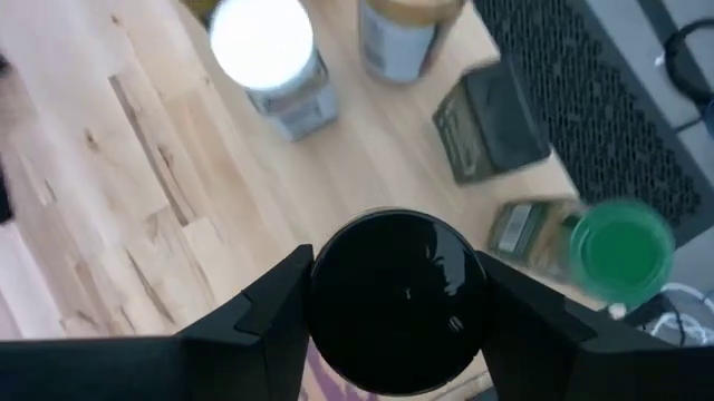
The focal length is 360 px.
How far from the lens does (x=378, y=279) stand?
0.09m

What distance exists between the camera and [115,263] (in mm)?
413

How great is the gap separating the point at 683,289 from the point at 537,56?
994mm

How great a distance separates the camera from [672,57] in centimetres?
113.8

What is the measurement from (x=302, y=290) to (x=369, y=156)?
18.9 cm

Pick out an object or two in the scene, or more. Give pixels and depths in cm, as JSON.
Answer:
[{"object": "green-lidded jar", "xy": [608, 251], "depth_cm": 15.4}, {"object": "dark square tin", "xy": [491, 116], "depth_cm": 18.1}, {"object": "white-capped shaker", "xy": [269, 50], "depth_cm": 15.8}]

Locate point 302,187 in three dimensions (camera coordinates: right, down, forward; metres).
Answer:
(-0.040, -0.011, 0.263)

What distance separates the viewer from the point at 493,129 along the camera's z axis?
18.1cm

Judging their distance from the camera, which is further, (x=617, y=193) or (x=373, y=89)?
(x=617, y=193)

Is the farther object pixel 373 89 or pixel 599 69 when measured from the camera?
pixel 599 69

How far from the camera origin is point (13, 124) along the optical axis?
0.42m

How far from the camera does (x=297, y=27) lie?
6.22 inches

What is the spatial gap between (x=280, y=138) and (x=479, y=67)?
14.5 centimetres

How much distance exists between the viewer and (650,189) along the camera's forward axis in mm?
576

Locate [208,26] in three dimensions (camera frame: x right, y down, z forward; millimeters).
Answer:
(-85, -100, 203)

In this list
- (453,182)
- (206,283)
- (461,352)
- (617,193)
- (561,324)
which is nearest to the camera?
(561,324)

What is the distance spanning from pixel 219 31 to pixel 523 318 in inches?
6.38

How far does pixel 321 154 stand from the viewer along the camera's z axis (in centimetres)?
26.4
